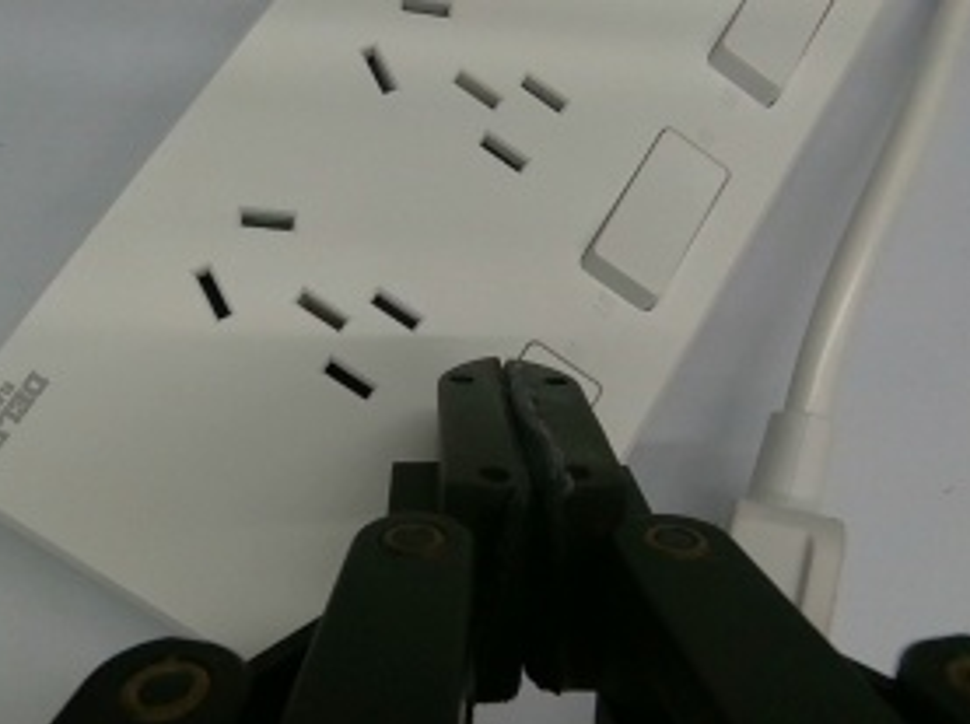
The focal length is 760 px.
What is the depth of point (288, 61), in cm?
11.5
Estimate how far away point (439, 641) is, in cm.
6.0
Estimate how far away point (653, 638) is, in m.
0.07
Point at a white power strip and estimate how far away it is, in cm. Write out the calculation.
Position in the image: (456, 183)
Endpoints: (215, 80), (643, 414)
Size in pixels = √((643 − 215)² + (414 − 80)²) = 543 px
Physical size ≈ 8.2 cm
Depth = focal length × physical size ÷ size in pixels = 760 × 8.2 ÷ 543 = 11.5 cm
